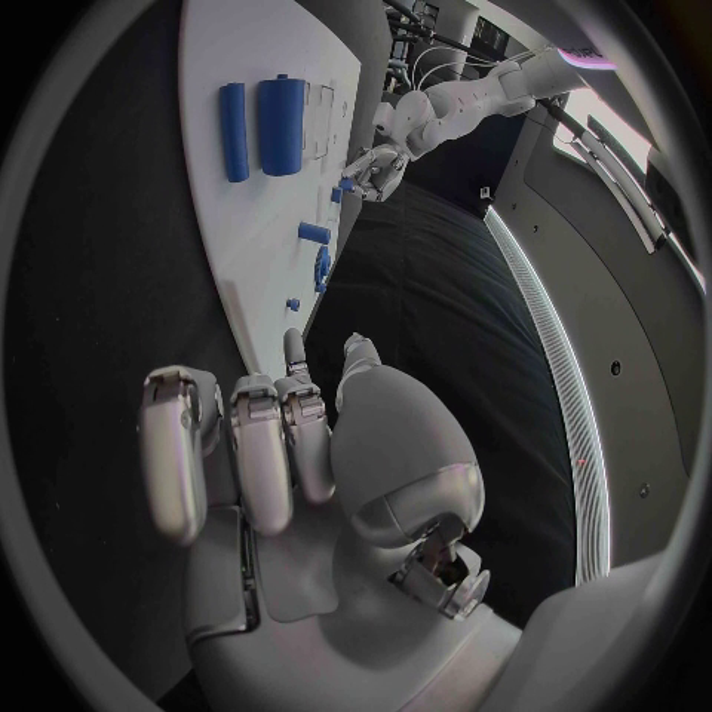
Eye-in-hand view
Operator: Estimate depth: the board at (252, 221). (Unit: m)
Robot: 0.14 metres
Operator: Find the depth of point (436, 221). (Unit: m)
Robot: 1.87 metres
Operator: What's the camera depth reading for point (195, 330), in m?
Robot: 0.11 metres
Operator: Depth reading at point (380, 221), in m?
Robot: 1.59 metres
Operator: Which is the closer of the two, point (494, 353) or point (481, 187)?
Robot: point (494, 353)
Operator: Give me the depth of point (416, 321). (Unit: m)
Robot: 1.11 metres
